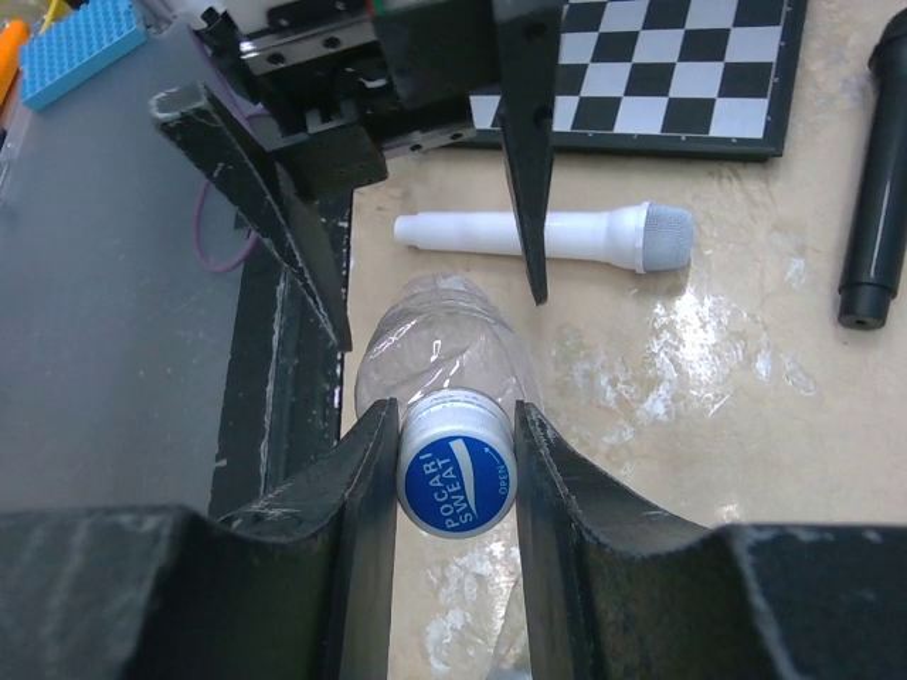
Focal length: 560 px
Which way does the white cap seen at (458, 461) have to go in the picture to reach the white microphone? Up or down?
up
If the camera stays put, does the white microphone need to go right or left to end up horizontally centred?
left
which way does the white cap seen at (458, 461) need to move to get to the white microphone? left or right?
right
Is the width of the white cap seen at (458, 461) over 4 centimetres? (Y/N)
N.
